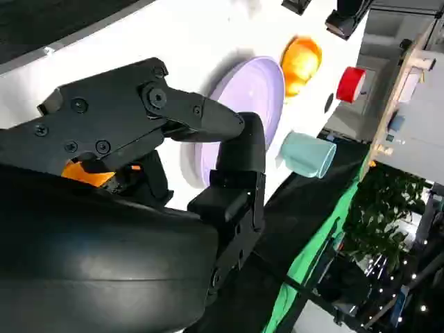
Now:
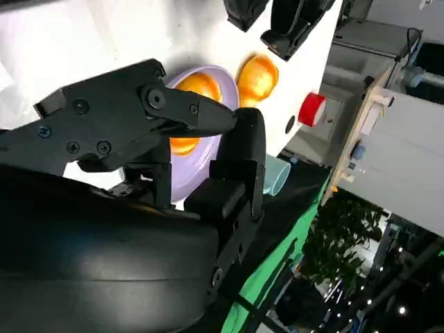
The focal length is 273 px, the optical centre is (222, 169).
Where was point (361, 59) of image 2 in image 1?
[396, 21]
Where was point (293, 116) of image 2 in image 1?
[332, 93]
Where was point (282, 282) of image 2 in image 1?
[324, 261]
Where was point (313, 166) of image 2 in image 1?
[351, 142]
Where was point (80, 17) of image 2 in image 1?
[149, 29]
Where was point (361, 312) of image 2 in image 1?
[406, 287]
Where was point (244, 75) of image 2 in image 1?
[288, 60]
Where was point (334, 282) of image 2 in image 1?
[375, 257]
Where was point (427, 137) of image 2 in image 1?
out of view
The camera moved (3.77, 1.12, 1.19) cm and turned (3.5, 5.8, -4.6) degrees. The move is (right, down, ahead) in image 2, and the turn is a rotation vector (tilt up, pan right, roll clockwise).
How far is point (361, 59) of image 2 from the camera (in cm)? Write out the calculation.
Same point in image 1: (396, 21)
Lens distortion: small
With the camera's turn undone = (396, 21) rotated by (-3.5, -5.8, 4.6) degrees = (365, 62)
Disparity in x = 365 - 361 = 4 px, too small to triangulate
Depth ≈ 217.3 cm
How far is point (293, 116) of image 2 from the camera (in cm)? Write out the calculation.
Same point in image 1: (332, 93)
Lens distortion: small
With the camera's turn undone = (332, 93) rotated by (-3.5, -5.8, 4.6) degrees = (305, 121)
Disparity in x = 305 - 293 = 12 px
Pixels from centre = 305 - 222 = 83 px
Depth = (focal length × move right - pixels from centre × move ahead) / disparity = (273 × 3.77 - 83 × 1.19) / 12 = (1029.21 - 98.77) / 12 = 930.44 / 12 = 77.5 cm
